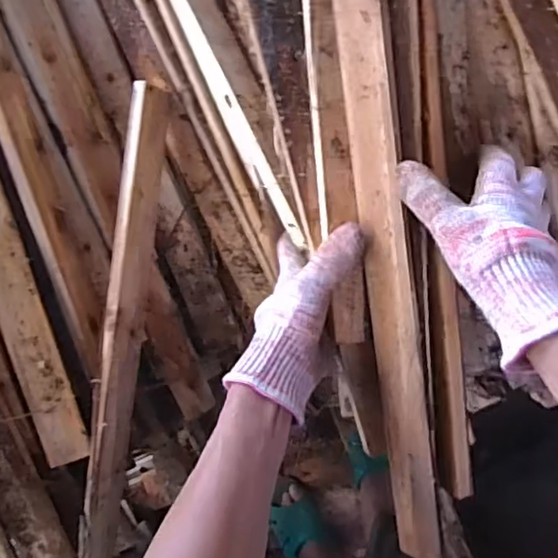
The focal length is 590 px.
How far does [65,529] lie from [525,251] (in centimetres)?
46.4

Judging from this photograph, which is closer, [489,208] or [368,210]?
[489,208]

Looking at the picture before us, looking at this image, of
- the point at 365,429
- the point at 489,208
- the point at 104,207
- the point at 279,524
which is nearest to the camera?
the point at 489,208

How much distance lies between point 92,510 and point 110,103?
392 millimetres

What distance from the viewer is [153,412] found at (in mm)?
627

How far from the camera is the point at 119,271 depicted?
1.737 feet

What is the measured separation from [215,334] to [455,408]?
260mm

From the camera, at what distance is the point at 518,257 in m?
0.38

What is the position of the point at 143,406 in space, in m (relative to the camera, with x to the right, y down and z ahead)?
(-0.143, 0.134, 0.620)

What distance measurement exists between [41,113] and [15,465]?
1.074 feet

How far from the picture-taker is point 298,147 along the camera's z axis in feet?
1.50

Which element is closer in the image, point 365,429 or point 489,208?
point 489,208

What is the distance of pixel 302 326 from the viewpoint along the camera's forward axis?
43.9cm

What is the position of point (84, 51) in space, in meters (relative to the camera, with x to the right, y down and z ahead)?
(-0.197, -0.230, 0.570)

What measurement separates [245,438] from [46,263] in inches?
10.07

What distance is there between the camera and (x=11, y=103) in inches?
20.17

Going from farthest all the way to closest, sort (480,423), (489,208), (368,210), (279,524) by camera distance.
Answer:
(480,423) → (279,524) → (368,210) → (489,208)

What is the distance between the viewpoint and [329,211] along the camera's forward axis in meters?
0.46

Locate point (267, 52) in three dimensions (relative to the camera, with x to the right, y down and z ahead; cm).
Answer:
(-0.9, -17.4, 44.1)

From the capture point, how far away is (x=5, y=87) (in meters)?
0.51

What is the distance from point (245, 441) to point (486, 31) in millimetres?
377

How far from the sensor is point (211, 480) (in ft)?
1.26

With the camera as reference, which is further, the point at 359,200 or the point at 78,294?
the point at 78,294
